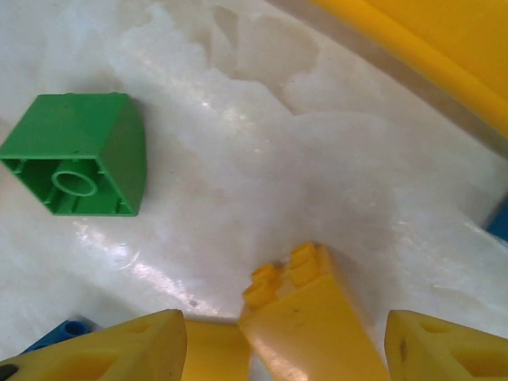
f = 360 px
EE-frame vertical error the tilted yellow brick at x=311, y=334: down 1.0 cm
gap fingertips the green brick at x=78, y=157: 7.5 cm
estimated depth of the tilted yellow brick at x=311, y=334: 10.4 cm
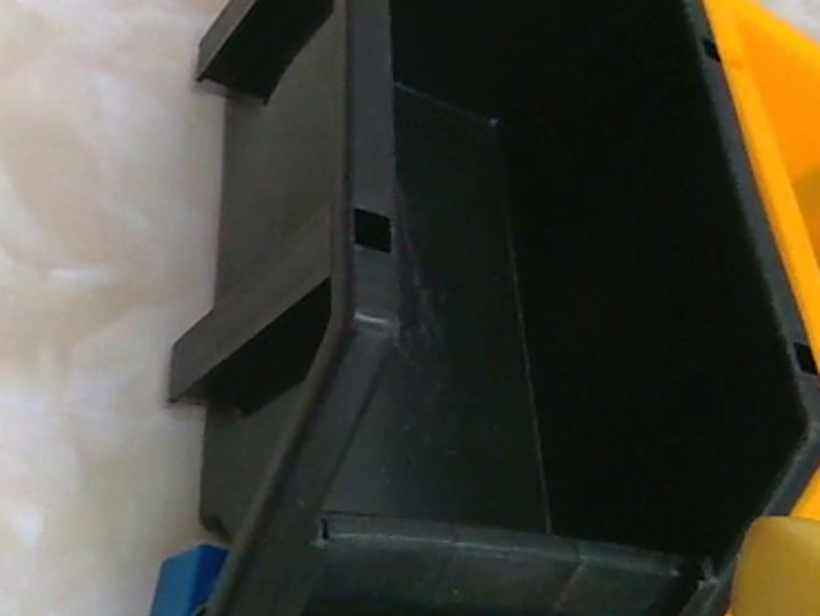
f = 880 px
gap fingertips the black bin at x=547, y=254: 18.4 cm
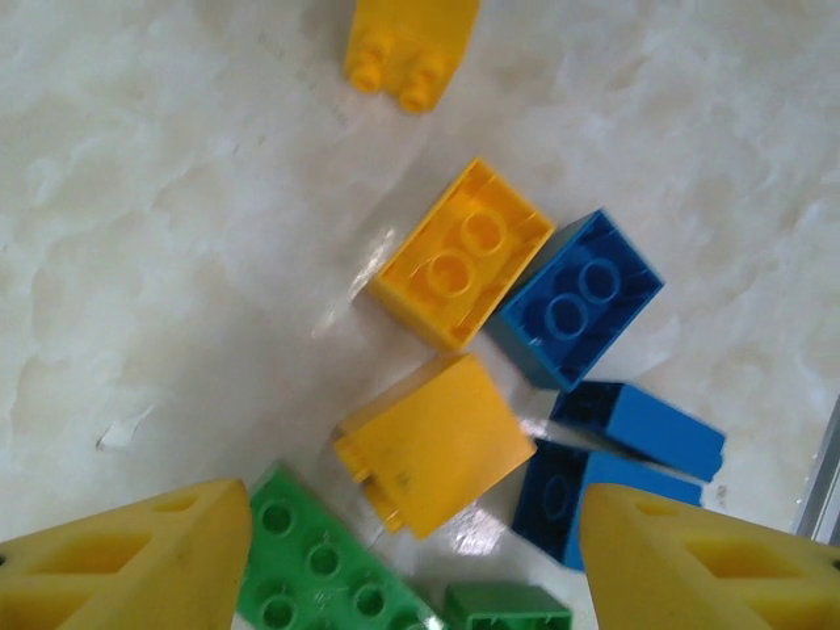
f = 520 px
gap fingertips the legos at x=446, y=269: 7.1 cm
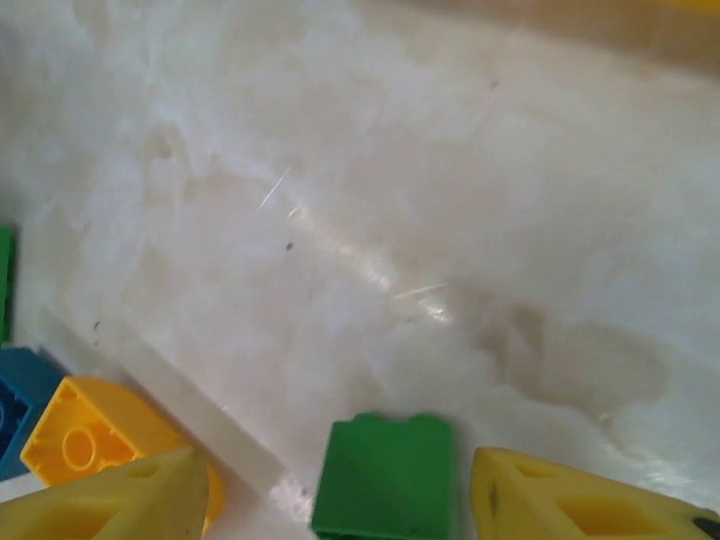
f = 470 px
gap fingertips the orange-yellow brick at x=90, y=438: 8.8 cm
